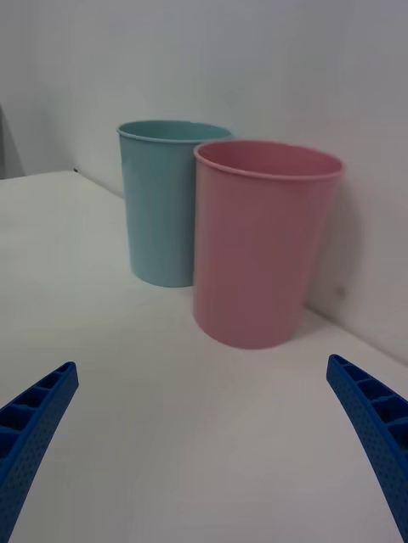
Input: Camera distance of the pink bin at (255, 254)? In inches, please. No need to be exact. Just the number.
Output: 14
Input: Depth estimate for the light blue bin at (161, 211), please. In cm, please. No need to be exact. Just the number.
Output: 45
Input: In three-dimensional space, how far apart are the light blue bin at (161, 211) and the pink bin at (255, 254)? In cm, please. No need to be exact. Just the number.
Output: 16
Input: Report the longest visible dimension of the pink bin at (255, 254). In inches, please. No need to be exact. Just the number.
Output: 10
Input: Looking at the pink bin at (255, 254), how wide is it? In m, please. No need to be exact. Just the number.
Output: 0.14
